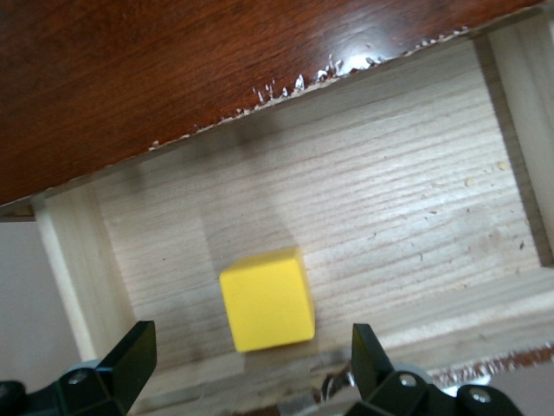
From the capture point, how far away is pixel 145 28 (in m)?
0.160

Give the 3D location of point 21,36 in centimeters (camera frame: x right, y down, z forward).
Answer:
(-13.1, -8.7, 16.8)

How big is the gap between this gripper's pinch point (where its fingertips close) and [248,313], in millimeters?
34

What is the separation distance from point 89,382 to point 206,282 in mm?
147

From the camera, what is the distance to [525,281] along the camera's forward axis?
217 mm

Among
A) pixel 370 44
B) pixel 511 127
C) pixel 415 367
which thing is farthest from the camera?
pixel 511 127

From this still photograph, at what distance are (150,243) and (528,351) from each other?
245 millimetres

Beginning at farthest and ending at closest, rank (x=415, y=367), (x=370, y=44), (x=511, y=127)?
(x=511, y=127), (x=415, y=367), (x=370, y=44)

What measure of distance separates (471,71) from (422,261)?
0.135 m

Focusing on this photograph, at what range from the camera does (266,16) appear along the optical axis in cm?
15.3

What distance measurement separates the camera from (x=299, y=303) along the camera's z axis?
7.64 inches

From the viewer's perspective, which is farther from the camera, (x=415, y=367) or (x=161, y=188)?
(x=161, y=188)

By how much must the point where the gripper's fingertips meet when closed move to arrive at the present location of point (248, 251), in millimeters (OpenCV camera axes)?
(-11, -29, 82)

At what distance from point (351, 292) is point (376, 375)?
0.417 feet

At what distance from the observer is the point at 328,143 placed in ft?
0.781

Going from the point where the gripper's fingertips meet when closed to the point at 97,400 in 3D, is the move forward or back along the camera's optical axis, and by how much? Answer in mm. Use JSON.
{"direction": "back", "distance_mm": 69}

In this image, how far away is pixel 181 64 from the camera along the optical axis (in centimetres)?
15.8

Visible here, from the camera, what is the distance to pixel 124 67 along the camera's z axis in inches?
6.36

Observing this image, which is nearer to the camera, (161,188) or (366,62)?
(366,62)

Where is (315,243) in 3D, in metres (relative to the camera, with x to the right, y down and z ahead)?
(0.026, 0.024, 0.241)

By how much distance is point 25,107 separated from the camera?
6.65 inches

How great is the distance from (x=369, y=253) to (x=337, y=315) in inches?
1.99

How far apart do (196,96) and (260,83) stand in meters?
0.031

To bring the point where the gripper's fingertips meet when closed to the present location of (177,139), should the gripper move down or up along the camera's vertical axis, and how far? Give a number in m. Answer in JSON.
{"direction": "up", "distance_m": 0.093}

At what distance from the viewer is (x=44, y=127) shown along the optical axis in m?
0.168

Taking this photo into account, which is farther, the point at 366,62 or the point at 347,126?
the point at 347,126

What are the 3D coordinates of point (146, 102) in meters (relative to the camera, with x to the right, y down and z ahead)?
(-0.064, -0.051, 0.161)
